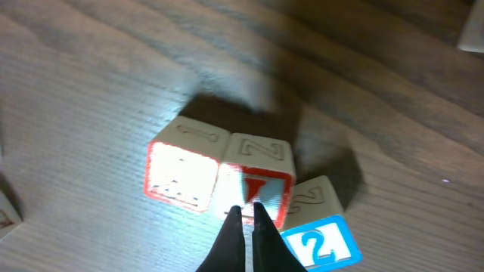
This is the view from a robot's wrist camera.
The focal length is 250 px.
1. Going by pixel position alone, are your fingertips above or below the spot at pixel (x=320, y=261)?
Above.
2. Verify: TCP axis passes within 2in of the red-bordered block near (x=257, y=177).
Yes.
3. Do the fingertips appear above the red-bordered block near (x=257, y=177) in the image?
No.
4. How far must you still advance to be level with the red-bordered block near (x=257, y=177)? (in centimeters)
1.2cm.
